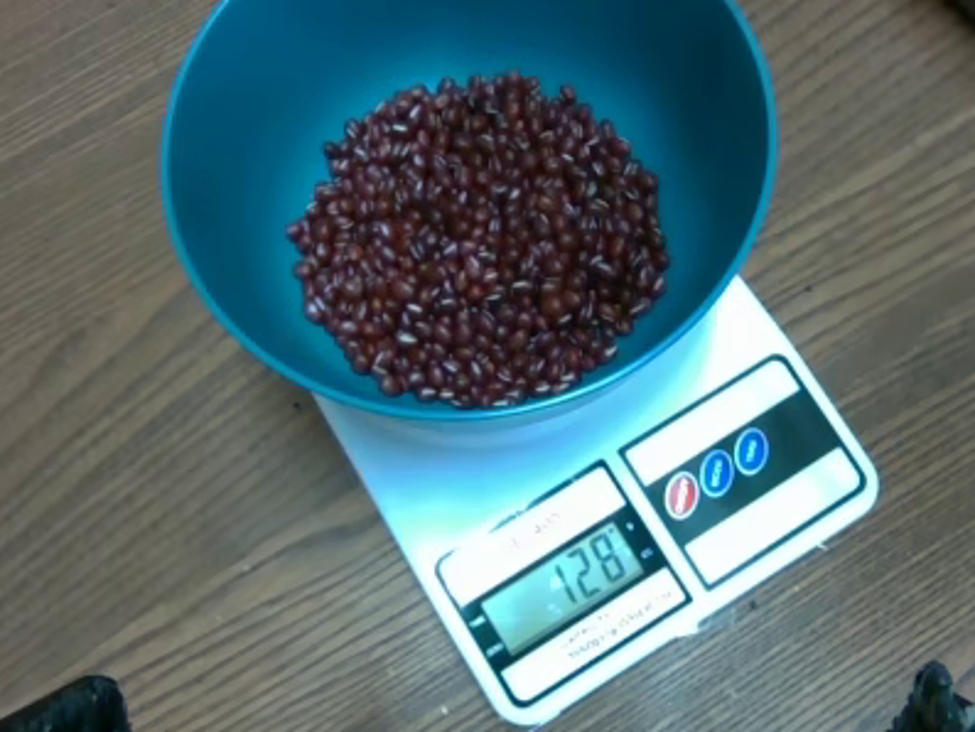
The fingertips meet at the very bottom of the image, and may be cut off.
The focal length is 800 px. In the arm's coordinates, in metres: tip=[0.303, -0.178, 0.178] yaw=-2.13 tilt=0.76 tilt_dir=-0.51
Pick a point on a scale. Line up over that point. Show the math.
Scale: at (779, 499)
Where the gripper would land: (541, 701)
Error right in the image: about 0.080 m
Error up in the image: about 0.066 m
Image right, in the arm's axes = (cos(yaw), sin(yaw)) = (cos(-2.13), sin(-2.13)) = (-0.531, -0.848)
Image up, in the arm's axes = (-sin(yaw), cos(yaw)) = (0.848, -0.531)
Move = error right * image right + error up * image up = 0.080 * (-0.531, -0.848) + 0.066 * (0.848, -0.531) = (0.013, -0.103) m
Goal = tip + move = (0.303, -0.178) + (0.013, -0.103) = (0.316, -0.281) m
Distance to move = sqrt(0.013^2 + (-0.103)^2) = 0.104 m
Lined up already (within 0.02 m)? 0.104 >= 0.02, so no
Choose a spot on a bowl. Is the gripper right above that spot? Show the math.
Bowl: at (227, 146)
Where the gripper would land: (541, 701)
Error right in the image: about -0.094 m
Error up in the image: about 0.159 m
Image right, in the arm's axes = (cos(yaw), sin(yaw)) = (cos(-2.13), sin(-2.13)) = (-0.531, -0.848)
Image up, in the arm's axes = (-sin(yaw), cos(yaw)) = (0.848, -0.531)
Move = error right * image right + error up * image up = -0.094 * (-0.531, -0.848) + 0.159 * (0.848, -0.531) = (0.185, -0.005) m
Goal = tip + move = (0.303, -0.178) + (0.185, -0.005) = (0.488, -0.183) m
Distance to move = sqrt(0.185^2 + (-0.005)^2) = 0.185 m
Lined up (within 0.02 m)? 0.185 >= 0.02, so no
